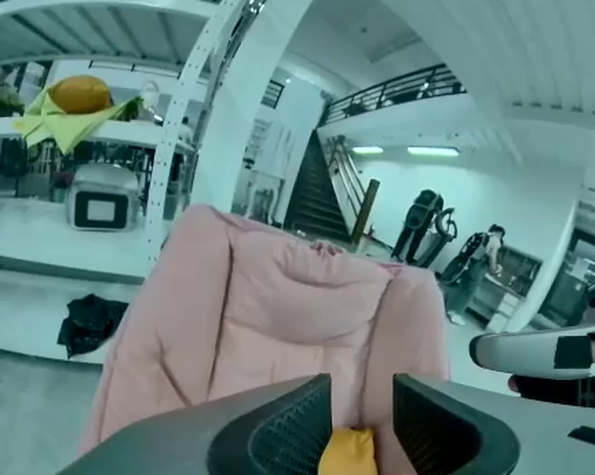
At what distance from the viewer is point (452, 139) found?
2.917 m

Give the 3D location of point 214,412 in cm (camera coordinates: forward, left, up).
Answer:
(6.4, 3.7, -6.4)

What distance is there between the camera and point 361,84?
415.4cm

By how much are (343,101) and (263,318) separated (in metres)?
5.722

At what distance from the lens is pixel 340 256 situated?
465 millimetres

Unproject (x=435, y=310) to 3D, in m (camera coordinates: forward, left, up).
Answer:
(0.378, -0.308, -0.161)

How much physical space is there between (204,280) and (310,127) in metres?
3.183

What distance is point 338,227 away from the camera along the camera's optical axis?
363.8cm

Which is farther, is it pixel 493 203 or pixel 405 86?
pixel 405 86

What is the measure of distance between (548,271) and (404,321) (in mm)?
3229

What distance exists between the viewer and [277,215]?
320.2 centimetres

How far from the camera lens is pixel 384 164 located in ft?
14.745

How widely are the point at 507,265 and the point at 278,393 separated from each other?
11.227 feet

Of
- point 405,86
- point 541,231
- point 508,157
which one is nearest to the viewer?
point 541,231

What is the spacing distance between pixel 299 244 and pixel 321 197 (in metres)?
3.344

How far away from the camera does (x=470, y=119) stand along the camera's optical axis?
221.1cm

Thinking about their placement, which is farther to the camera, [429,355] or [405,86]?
[405,86]

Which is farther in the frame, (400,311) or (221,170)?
(221,170)

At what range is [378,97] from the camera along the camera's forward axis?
3809mm

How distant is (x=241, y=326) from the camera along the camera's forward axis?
0.419 metres

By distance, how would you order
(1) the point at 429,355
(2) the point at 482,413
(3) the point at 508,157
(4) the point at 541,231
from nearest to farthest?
(2) the point at 482,413, (1) the point at 429,355, (4) the point at 541,231, (3) the point at 508,157

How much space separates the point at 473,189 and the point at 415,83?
2.232 meters

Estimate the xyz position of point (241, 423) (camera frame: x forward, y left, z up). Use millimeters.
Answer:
(58, 24, -63)
